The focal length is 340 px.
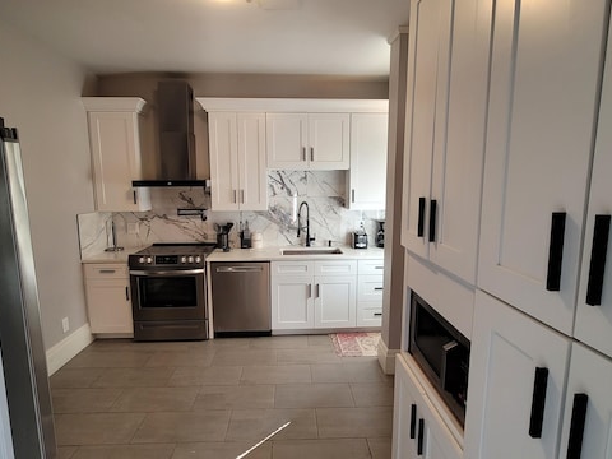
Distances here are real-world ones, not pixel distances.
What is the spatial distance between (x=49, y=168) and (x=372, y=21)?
117 inches

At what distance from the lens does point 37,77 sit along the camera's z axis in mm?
2833

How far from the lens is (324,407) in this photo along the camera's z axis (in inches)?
101

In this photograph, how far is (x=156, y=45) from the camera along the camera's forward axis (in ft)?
9.70

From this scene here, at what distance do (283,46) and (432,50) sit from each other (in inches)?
82.9

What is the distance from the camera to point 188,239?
161 inches

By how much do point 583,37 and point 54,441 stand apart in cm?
232

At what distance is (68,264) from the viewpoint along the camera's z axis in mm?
3212

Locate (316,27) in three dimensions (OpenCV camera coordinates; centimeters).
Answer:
(8, -156, 264)

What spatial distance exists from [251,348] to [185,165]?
211cm

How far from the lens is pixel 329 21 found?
2.54m

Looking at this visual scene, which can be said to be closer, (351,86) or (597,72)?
(597,72)

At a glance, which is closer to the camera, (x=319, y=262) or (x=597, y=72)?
(x=597, y=72)

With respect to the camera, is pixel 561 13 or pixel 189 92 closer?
pixel 561 13

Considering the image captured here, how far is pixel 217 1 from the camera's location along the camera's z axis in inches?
88.3

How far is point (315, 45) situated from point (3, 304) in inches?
112

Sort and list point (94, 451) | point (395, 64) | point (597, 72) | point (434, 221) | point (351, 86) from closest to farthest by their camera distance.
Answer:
point (597, 72)
point (434, 221)
point (94, 451)
point (395, 64)
point (351, 86)

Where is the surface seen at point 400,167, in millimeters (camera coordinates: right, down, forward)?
(765, -502, 2794)

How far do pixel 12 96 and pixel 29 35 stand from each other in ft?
1.95

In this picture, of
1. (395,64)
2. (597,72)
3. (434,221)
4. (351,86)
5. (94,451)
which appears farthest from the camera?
(351,86)

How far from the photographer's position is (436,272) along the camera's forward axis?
1.31 m

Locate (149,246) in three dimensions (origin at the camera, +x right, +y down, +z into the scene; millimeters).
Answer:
(-1856, 204, 3992)

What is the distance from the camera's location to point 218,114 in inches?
142
